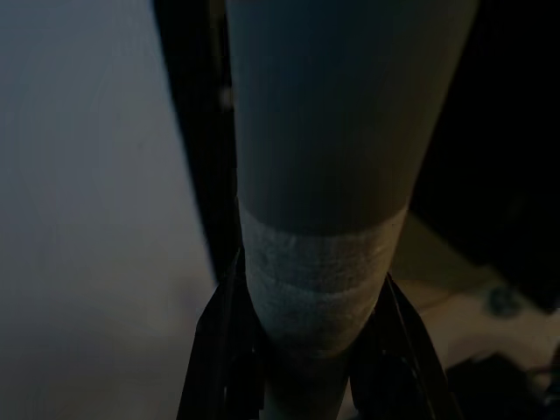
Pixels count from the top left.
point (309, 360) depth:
6.9 centimetres
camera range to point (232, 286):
7.7 centimetres
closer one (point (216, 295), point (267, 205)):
point (267, 205)
